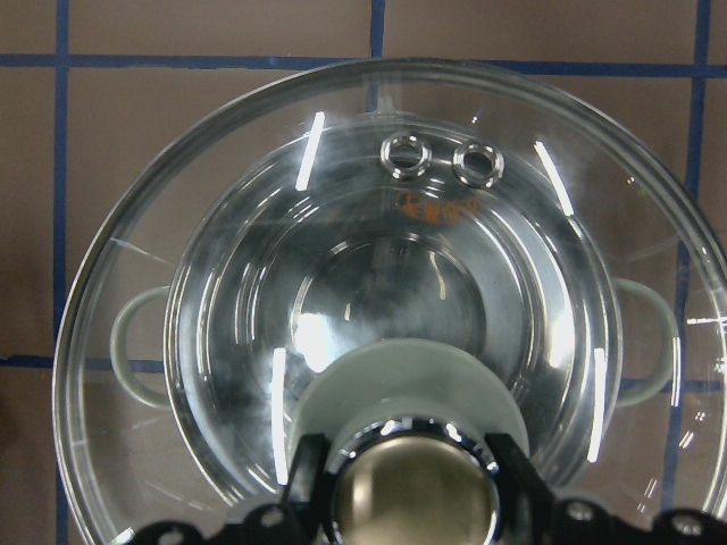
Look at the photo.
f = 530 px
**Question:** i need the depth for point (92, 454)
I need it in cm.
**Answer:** 19.1 centimetres

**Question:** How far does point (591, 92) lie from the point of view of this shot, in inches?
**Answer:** 15.5 inches

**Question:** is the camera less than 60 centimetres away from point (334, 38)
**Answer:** yes

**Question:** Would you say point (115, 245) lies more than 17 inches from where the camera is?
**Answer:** no

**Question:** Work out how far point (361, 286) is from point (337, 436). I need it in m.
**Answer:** 0.132 metres

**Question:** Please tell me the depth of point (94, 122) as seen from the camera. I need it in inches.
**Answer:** 16.1 inches

